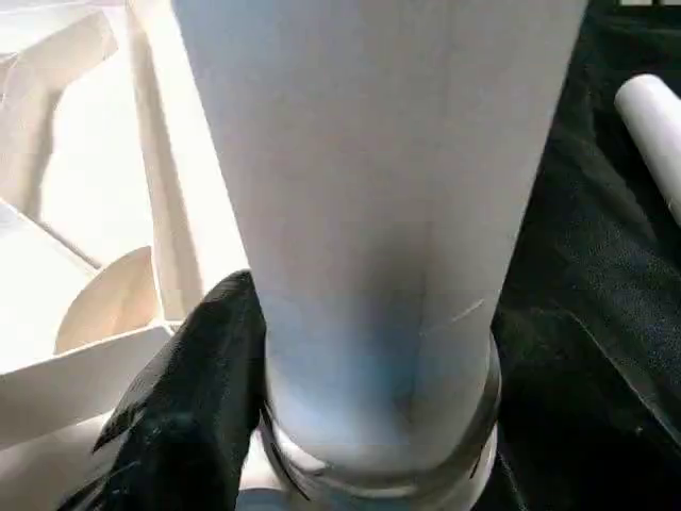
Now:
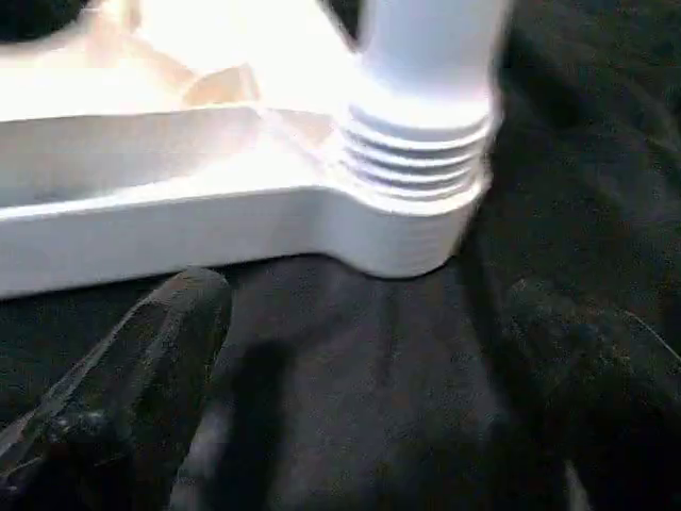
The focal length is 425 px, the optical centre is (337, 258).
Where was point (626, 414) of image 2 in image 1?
on the gripper
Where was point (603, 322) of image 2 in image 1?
on the gripper
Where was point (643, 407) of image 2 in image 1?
on the gripper
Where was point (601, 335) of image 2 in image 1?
on the gripper
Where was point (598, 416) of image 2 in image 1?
on the gripper
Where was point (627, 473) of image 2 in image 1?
on the gripper
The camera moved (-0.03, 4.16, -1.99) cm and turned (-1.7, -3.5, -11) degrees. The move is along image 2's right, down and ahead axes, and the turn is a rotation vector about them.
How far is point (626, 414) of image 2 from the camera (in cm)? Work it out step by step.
In image 1: it moves with the camera, so can't triangulate
Depth ≈ 6.6 cm
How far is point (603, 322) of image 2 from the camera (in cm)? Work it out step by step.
In image 1: it moves with the camera, so can't triangulate
Depth ≈ 7.5 cm
